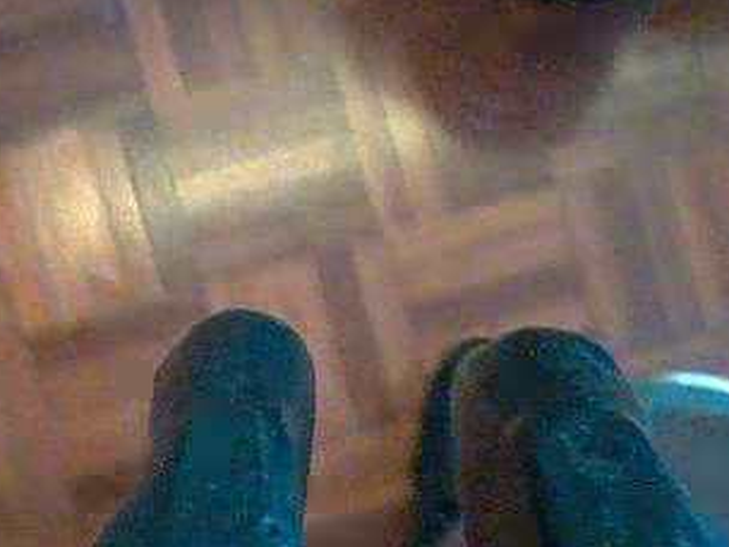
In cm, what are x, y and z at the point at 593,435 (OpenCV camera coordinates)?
(1.7, 1.2, 7.2)

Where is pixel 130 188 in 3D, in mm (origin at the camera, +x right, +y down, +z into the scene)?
(-154, -55, 626)

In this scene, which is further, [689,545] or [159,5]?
[159,5]

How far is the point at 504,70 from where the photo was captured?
65.5 centimetres

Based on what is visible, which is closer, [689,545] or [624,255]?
[689,545]

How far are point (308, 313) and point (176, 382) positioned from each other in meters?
0.547

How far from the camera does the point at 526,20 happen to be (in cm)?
65.8

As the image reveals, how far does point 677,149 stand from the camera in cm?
66.6

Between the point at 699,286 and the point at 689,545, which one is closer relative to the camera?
the point at 689,545

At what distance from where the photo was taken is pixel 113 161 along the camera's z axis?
62.6 centimetres

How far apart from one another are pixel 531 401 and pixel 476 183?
0.578m

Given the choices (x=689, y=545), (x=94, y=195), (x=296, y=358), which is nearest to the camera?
(x=689, y=545)

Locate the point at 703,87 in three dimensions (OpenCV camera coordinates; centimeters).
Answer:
(22.8, -12.5, 67.0)

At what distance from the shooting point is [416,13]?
2.135 ft

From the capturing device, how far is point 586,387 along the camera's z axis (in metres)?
0.079

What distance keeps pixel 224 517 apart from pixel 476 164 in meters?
0.601

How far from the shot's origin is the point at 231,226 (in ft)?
2.071

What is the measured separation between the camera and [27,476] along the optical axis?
0.612 metres

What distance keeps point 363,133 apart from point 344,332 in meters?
0.132

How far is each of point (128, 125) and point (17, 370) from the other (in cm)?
17.5

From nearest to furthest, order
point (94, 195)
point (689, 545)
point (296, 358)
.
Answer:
1. point (689, 545)
2. point (296, 358)
3. point (94, 195)

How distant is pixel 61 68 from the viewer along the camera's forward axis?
62.5 cm

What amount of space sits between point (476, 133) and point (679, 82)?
5.69 inches
